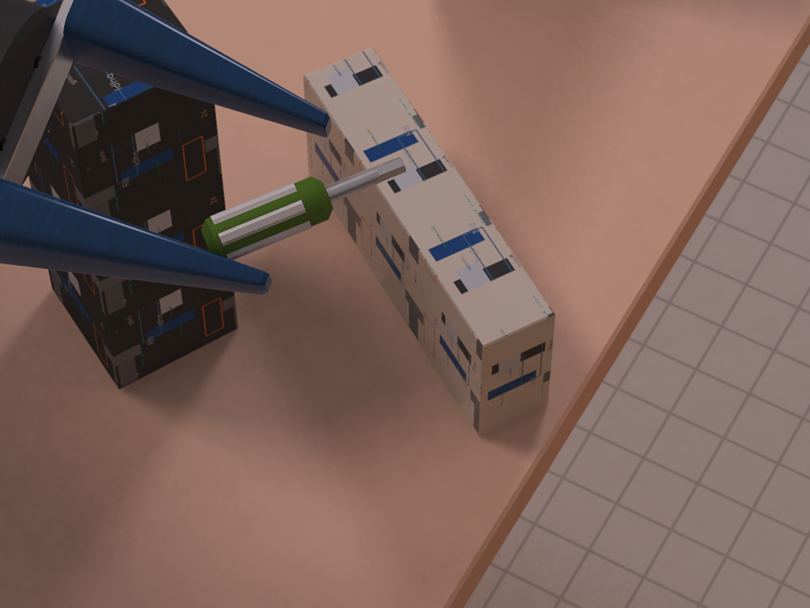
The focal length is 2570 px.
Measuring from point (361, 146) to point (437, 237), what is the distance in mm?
65

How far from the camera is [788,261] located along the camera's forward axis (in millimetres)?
2173

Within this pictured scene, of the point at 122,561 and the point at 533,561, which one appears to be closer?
the point at 122,561

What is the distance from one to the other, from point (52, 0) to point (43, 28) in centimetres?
19.2

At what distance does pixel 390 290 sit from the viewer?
127.9cm

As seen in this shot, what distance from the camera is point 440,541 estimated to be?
1211 millimetres

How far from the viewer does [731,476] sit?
6.750 feet

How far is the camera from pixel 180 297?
122.7 cm

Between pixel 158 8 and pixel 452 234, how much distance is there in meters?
0.185

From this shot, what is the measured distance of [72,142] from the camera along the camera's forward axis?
109.4 centimetres

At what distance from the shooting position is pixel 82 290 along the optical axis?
122.4 centimetres

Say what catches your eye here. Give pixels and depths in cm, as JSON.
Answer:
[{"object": "screwdriver", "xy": [285, 211], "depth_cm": 92.2}]

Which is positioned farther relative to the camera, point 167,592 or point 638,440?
point 638,440

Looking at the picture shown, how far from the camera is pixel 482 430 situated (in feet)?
4.064

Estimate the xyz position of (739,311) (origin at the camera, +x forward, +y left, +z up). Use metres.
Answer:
(2.145, -0.280, -0.006)

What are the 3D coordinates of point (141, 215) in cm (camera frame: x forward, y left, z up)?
(115.9, 11.9, 4.0)

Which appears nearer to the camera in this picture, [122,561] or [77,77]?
[77,77]

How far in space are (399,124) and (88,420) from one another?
0.209 meters
